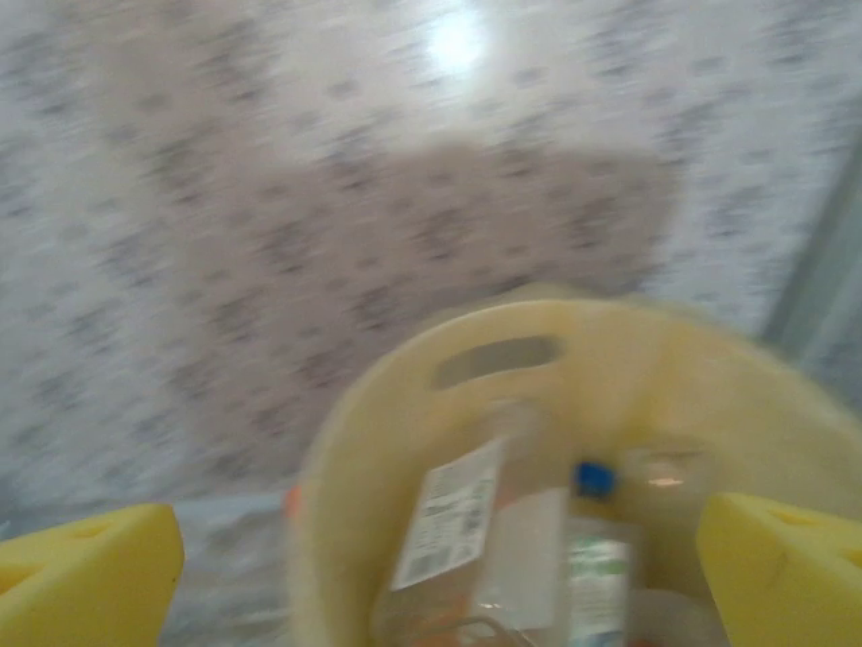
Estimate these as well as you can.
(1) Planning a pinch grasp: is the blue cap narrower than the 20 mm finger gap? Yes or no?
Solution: no
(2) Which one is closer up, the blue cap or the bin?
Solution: the bin
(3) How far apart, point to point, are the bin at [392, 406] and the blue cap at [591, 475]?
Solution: about 174 mm
